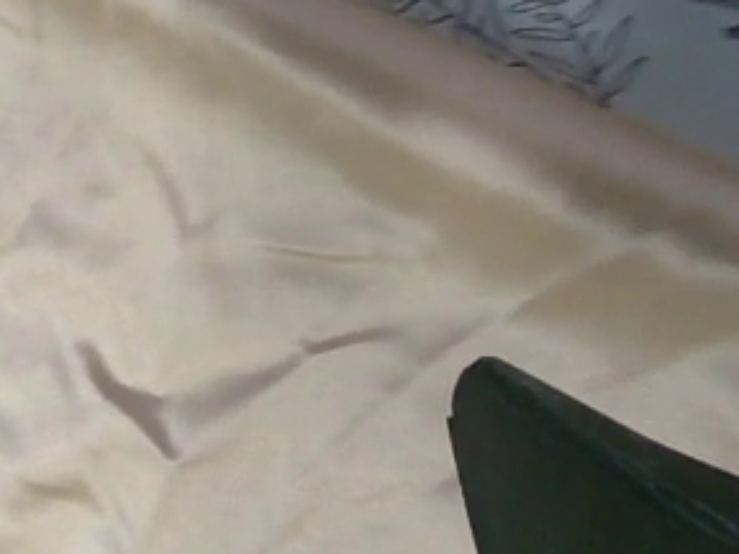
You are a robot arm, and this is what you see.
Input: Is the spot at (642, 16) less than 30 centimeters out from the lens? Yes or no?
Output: Yes
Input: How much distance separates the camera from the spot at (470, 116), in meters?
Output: Its depth is about 0.19 meters.
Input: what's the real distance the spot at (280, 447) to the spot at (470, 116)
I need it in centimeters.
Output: About 8 centimeters apart.
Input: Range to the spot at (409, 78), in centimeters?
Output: The camera is 20 centimeters from the spot at (409, 78).
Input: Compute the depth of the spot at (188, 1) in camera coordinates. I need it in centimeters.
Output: The spot at (188, 1) sits about 22 centimeters away.
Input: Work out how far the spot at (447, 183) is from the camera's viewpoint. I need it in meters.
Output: 0.20 meters, roughly.
